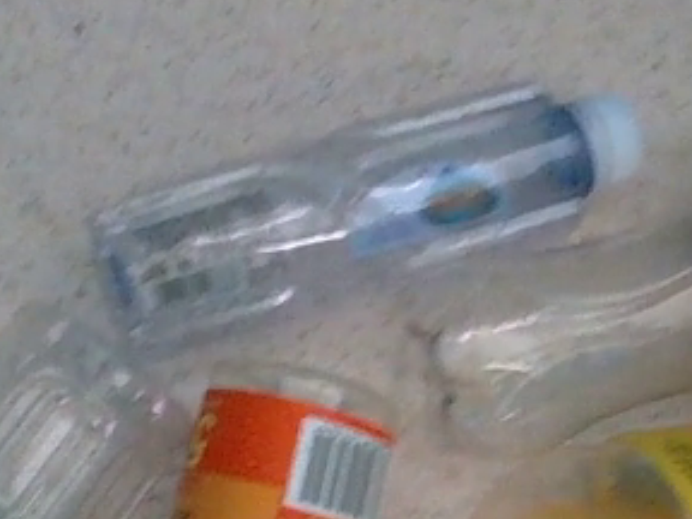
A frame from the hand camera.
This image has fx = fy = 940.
depth to the small bottle near [205, 255]:
275 millimetres
the small bottle near [205, 255] width across:
49 millimetres
the small bottle near [205, 255] real-world length:
177 millimetres
